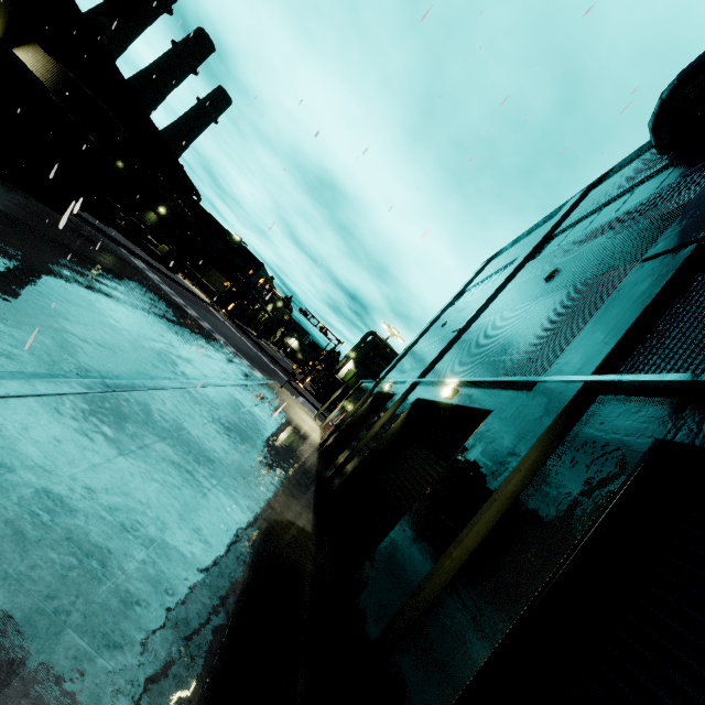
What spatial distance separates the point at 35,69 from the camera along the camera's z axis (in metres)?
25.3

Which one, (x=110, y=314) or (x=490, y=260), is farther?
(x=490, y=260)

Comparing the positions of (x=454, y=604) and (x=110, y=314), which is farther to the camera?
(x=110, y=314)

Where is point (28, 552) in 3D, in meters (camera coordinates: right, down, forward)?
(-2.74, 1.69, 2.98)

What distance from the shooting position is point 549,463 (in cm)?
404

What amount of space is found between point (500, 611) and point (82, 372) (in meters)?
7.67

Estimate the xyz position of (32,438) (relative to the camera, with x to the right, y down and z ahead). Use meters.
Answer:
(-3.67, 0.99, 4.04)

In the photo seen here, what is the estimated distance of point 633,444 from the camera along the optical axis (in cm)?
330

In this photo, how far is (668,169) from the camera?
872 cm

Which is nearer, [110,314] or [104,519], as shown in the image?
[104,519]

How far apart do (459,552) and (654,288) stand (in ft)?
13.6

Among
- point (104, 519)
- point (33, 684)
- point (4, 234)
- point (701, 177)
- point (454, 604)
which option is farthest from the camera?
point (4, 234)

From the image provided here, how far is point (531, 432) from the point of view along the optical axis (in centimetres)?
437

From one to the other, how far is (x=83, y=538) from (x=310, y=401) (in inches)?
1562

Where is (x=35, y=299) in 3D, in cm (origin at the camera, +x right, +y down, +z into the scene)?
(-706, -119, 786)

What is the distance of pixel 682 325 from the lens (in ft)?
13.1

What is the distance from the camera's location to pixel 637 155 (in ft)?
37.2

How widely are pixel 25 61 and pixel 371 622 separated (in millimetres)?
39800

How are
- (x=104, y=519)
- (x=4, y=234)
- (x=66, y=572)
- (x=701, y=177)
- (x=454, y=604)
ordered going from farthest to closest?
(x=4, y=234) → (x=701, y=177) → (x=104, y=519) → (x=454, y=604) → (x=66, y=572)

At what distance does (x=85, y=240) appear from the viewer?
18.0 meters

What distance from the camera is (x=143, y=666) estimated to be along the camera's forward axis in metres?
2.93

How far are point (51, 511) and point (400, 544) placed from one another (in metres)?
4.32

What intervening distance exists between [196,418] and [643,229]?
10402mm
